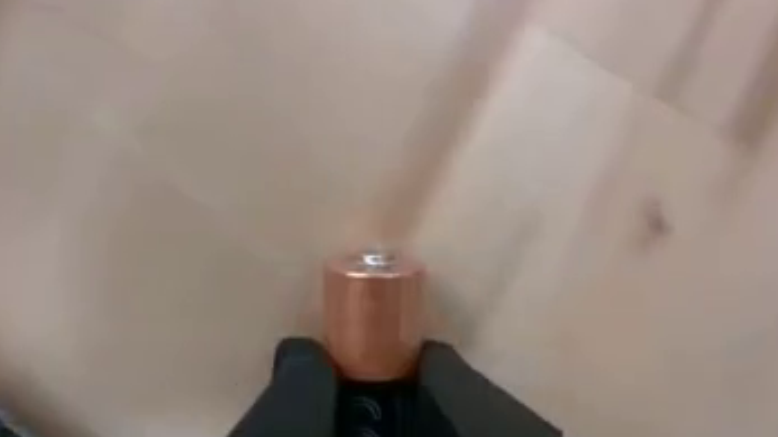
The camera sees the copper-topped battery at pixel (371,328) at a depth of 9.3cm.
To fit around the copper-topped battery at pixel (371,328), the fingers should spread 1.3cm.
